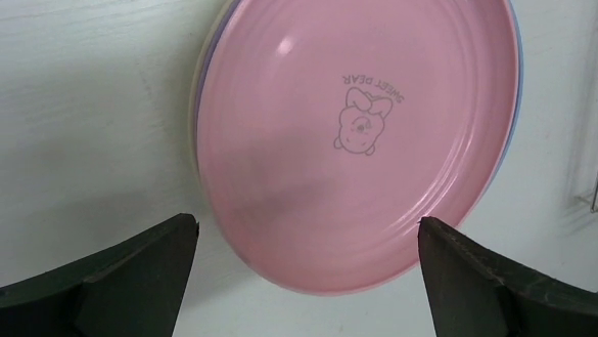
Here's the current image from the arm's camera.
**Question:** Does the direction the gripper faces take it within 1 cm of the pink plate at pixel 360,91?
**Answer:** no

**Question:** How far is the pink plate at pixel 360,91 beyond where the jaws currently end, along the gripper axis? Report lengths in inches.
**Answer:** Along the tool axis, the pink plate at pixel 360,91 sits beyond the tool tip by 3.8 in.

